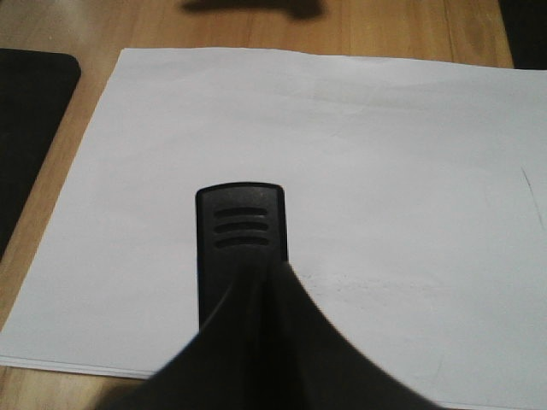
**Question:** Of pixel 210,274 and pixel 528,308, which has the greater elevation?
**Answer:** pixel 210,274

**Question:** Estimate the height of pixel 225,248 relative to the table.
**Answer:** 3.3 inches

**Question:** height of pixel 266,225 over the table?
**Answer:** 3.4 inches

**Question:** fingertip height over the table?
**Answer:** 4.0 inches

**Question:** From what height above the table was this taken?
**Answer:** 8.8 inches

